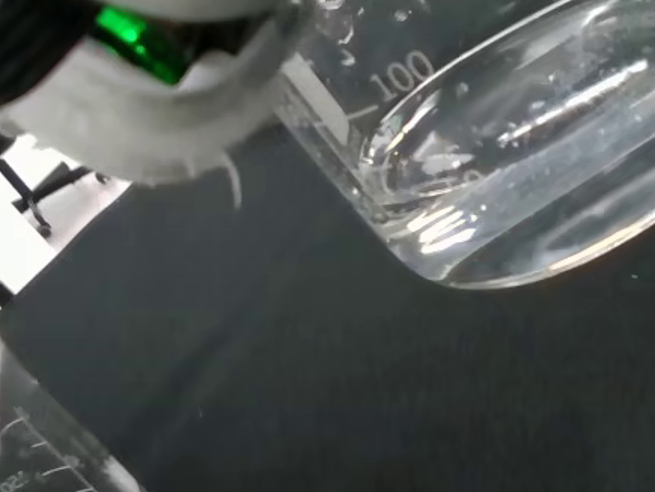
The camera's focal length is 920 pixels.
How far into the scene is the spot at column 77, row 394, counting from the camera? Roughly is fine.

About 0.38 m.

What is the depth value of the spot at column 621, row 456? Roughly is fine.

About 0.20 m.

Using depth, how far is the spot at column 354, row 352 from the spot at column 401, row 372? Roughly is fine.

About 0.03 m.

the spot at column 30, row 319 further than 0.24 m from cam
Reply YES or NO.

YES.

